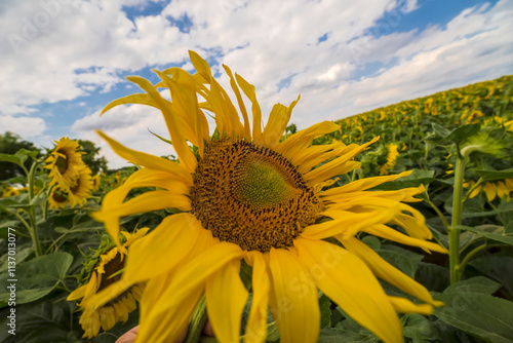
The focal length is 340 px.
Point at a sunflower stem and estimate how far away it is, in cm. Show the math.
Location: (457, 220)
Opposite edges: (451, 283), (460, 154)
Span in the image = √((460 - 451)² + (283 - 154)²) = 129 px
Actual span ≈ 32.6 cm
Depth = focal length · actual span / span in the image = 340 · 32.6 / 129 = 85.9 cm
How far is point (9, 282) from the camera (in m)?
0.739
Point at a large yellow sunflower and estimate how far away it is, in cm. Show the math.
Location: (102, 280)
Opposite edges: (90, 338), (123, 231)
Span in the image = √((123 - 90)² + (338 - 231)²) = 112 px
Actual span ≈ 20.6 cm
Depth = focal length · actual span / span in the image = 340 · 20.6 / 112 = 62.5 cm
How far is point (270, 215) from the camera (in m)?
0.512
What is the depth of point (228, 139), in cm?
55.1
